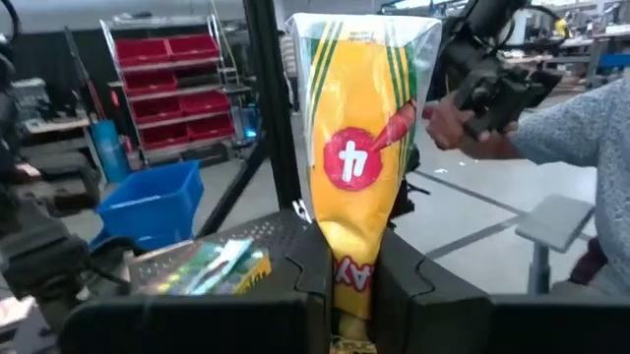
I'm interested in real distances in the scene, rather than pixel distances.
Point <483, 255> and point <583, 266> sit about 133.3 cm from each other.
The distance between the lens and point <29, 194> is 24.7 cm.
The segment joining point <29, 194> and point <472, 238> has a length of 236.7 cm.
